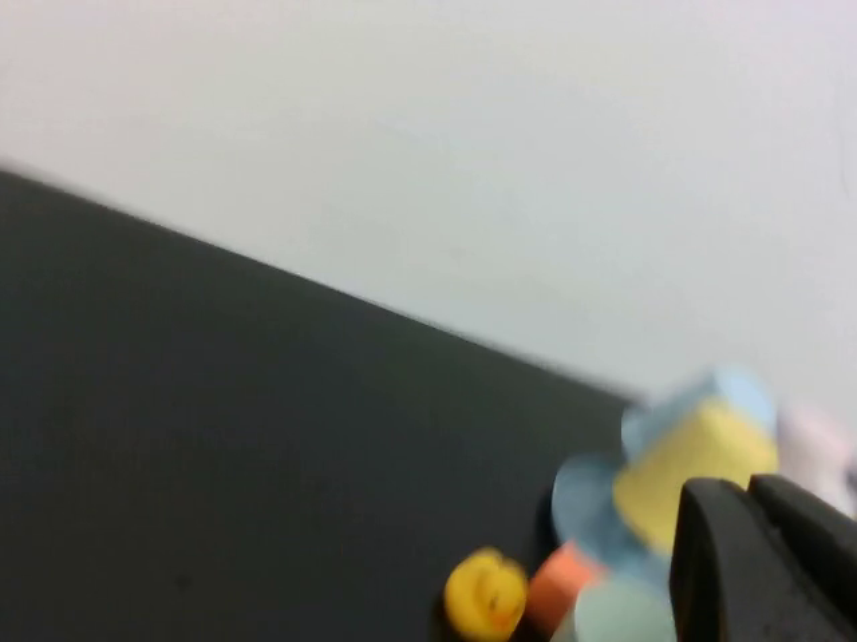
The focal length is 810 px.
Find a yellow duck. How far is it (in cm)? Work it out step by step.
Position in the image: (486, 587)
Edge pixels: (451, 574), (519, 619)
Apparent size = √((519 - 451)² + (619 - 574)²) = 82 px
Actual size ≈ 4.9 cm
Distance = focal length · actual size / apparent size = 810 · 4.9 / 82 = 48.4 cm
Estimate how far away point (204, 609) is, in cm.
41.7
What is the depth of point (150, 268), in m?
0.632
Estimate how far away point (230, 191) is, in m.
0.667
